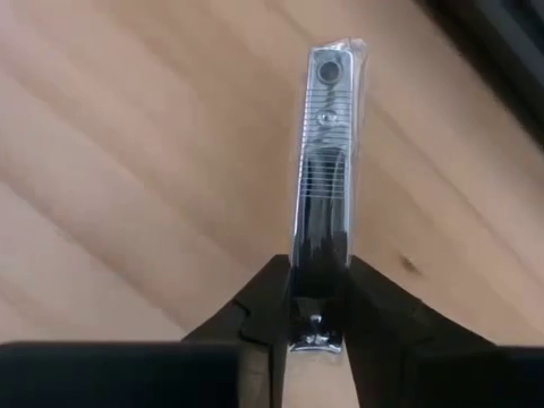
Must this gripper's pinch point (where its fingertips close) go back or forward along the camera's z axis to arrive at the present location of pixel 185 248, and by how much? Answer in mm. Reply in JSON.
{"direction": "forward", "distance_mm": 31}

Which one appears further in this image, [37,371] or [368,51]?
[368,51]

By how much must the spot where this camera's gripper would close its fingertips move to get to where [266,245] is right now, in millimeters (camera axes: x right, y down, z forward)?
(-17, -4, 33)

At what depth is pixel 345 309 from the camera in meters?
0.09

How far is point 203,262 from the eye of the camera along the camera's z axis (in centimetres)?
14.0

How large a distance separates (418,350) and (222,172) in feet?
0.32

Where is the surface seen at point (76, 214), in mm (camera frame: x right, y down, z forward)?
(-70, 4, 134)

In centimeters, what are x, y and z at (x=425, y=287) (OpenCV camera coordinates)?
(6.5, 3.5, 15.1)

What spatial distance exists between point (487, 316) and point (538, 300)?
2.6 centimetres

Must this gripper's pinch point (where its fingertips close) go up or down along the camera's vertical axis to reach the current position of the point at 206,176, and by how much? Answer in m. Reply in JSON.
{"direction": "up", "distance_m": 0.030}

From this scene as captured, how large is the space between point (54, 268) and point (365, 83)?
0.13 metres

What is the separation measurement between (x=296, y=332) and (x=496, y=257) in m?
0.11

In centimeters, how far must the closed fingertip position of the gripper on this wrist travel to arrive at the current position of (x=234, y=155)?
5.6

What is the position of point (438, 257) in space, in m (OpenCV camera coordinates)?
(0.070, 0.023, 0.151)

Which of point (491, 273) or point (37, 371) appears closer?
point (37, 371)

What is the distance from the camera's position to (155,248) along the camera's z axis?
0.14 m

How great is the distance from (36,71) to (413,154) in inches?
5.54

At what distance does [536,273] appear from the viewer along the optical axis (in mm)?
156

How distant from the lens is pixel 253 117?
137 mm

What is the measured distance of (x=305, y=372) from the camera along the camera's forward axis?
143 millimetres

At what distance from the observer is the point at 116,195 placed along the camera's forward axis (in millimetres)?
135

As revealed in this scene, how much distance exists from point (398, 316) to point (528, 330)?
0.447ft

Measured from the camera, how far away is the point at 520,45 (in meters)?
0.14

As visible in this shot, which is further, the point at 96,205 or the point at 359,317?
the point at 96,205

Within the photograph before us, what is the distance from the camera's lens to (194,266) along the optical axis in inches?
5.52

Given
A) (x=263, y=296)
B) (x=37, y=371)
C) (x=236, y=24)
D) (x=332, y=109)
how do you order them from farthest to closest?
(x=236, y=24) > (x=332, y=109) > (x=263, y=296) > (x=37, y=371)

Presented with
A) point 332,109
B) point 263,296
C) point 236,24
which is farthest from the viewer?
point 236,24
